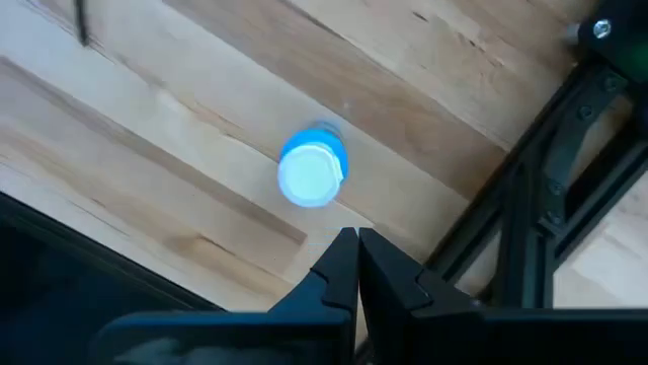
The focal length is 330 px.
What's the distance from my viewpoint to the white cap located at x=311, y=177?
5 inches
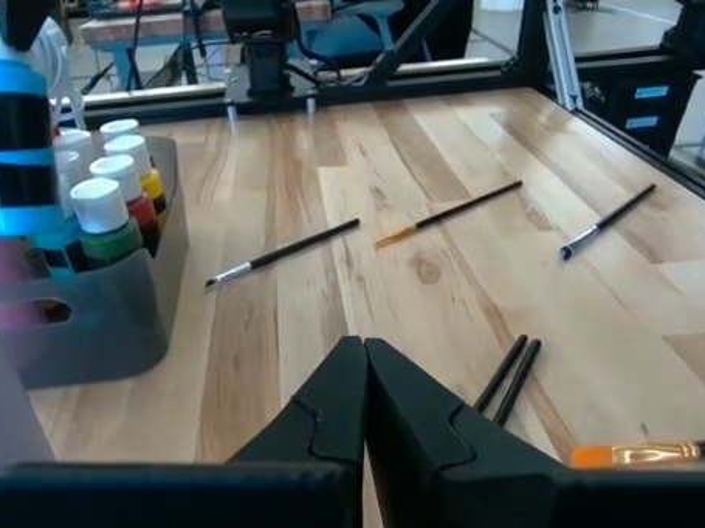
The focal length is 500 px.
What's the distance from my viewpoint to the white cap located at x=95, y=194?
11 inches
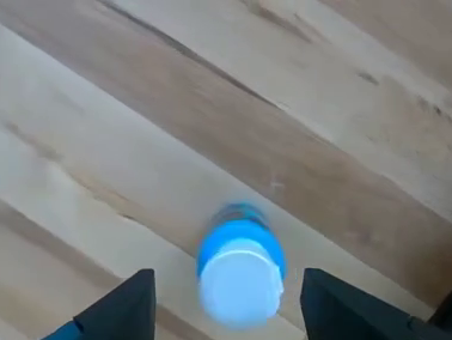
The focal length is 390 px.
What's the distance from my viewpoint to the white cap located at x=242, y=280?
5 inches
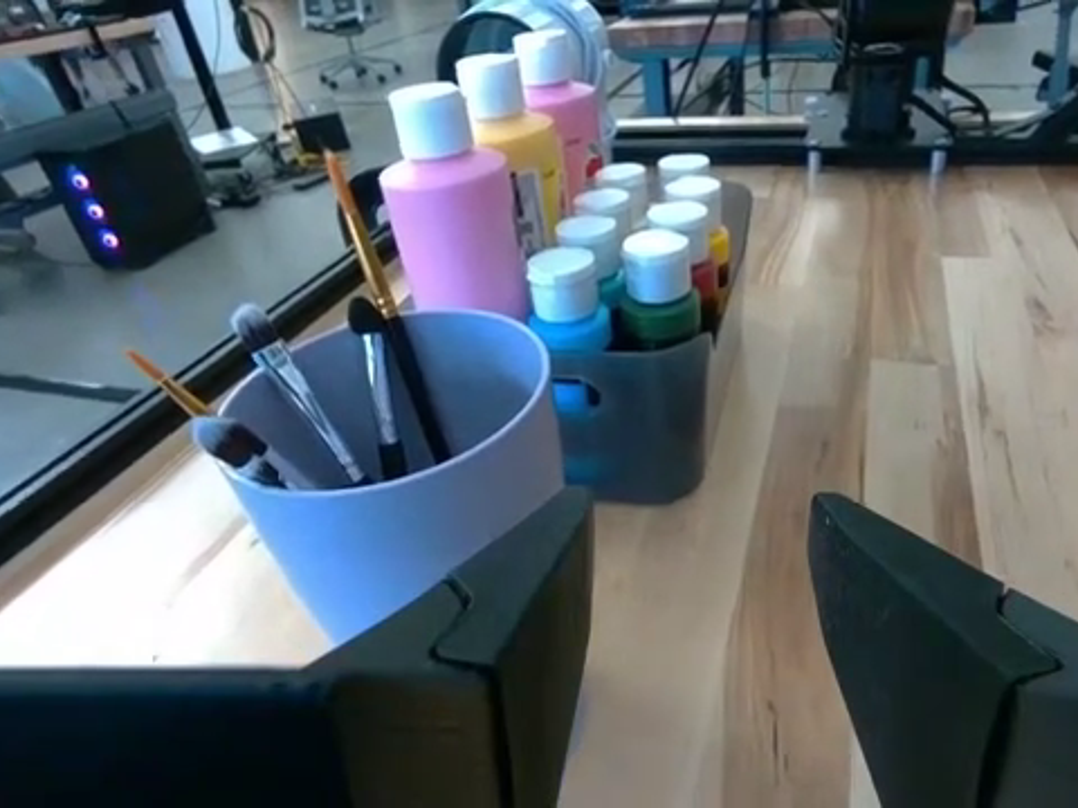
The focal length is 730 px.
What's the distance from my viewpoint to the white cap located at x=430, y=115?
10 inches
